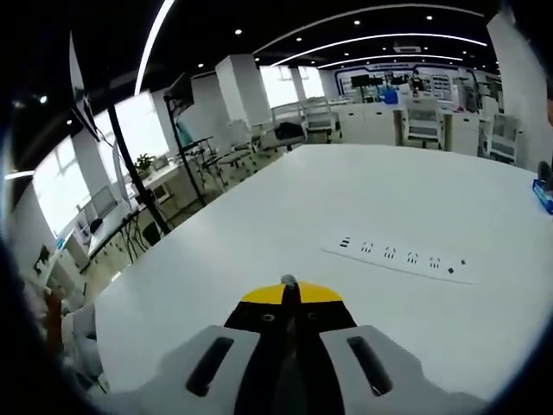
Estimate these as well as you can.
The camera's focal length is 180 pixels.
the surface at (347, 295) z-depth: 228 mm.
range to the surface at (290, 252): 332 mm.
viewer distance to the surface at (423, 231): 273 mm.
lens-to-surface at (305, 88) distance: 5589 mm.
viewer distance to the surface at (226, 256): 363 mm.
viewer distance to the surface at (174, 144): 3848 mm.
